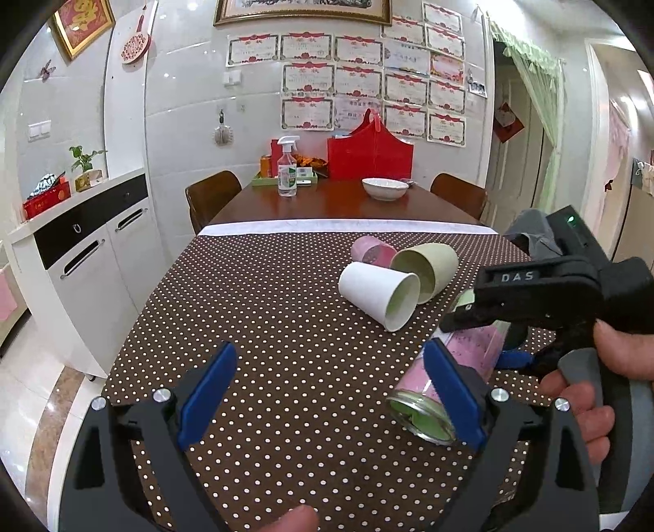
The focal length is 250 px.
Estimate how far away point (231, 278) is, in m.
0.39
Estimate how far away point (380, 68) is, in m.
1.01
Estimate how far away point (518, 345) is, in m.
0.24
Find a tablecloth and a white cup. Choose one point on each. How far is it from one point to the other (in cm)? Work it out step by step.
Tablecloth: pixel (286, 319), depth ~ 31.4 cm
White cup: pixel (378, 295), depth ~ 27.8 cm
Gap in the image plane ~ 11.5 cm
Depth gap = 31.4 - 27.8 = 3.6 cm
Total distance = sqrt(gap in the image plane**2 + depth gap**2) = sqrt(11.5**2 + 3.6**2) = 12.1 cm
